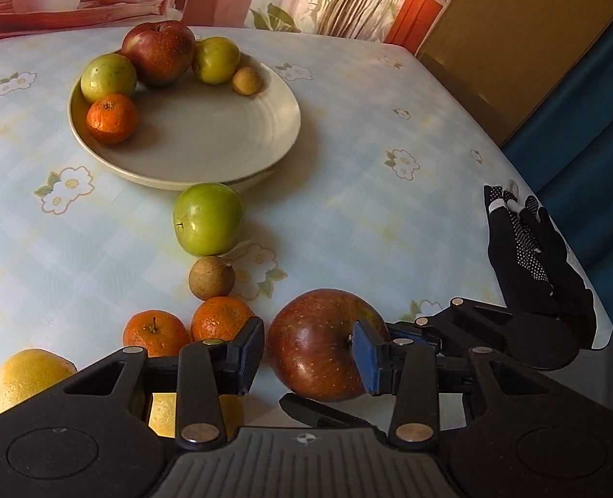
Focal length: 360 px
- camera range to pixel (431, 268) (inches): 12
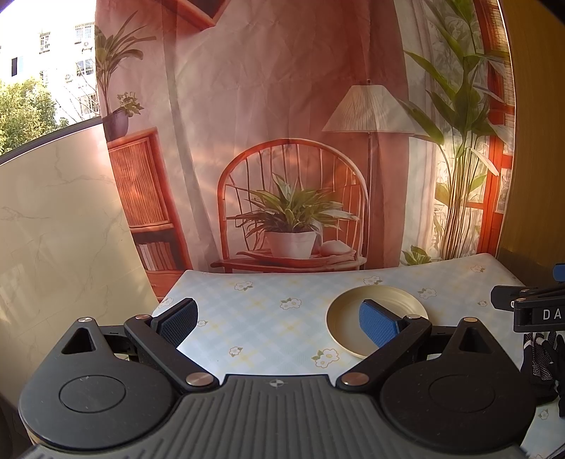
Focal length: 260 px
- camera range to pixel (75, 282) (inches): 31
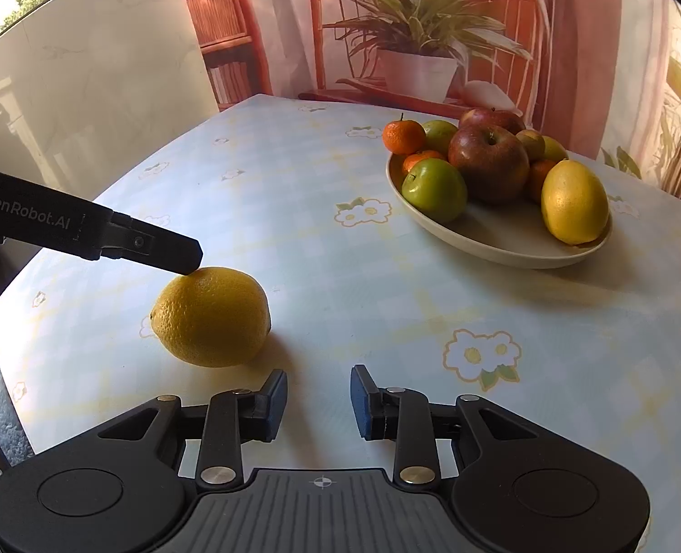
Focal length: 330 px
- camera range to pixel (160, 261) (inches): 6
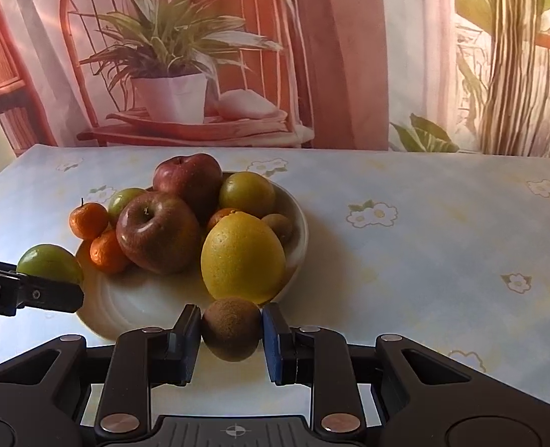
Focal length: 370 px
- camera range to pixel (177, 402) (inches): 8
